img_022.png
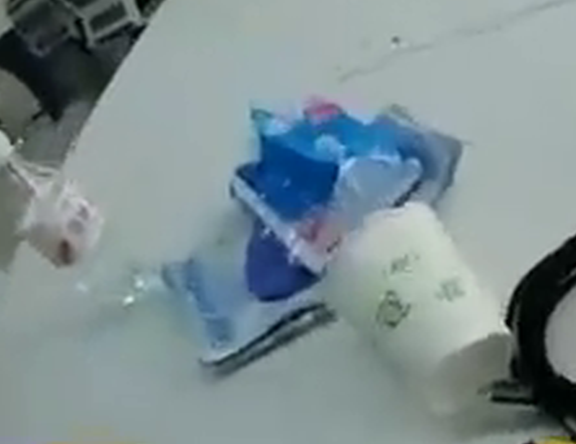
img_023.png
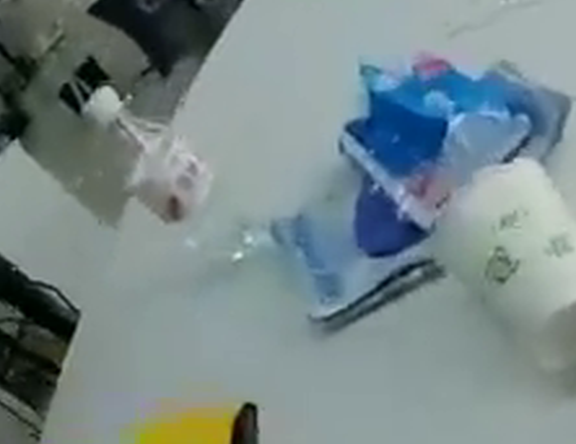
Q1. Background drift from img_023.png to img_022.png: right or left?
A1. left

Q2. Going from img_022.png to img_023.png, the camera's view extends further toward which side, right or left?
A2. left

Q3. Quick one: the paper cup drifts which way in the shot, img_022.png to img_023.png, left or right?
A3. right

